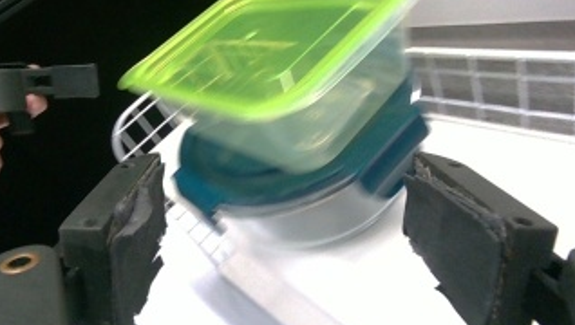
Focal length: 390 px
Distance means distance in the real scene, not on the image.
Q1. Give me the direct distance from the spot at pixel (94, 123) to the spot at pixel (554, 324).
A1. 130.4 cm

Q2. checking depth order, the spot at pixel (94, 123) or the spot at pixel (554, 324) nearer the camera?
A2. The spot at pixel (554, 324)

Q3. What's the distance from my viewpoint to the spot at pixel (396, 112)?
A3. 19.4 cm

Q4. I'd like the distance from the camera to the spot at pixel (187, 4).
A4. 129.5 cm

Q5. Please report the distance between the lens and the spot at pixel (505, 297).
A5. 7.4 cm

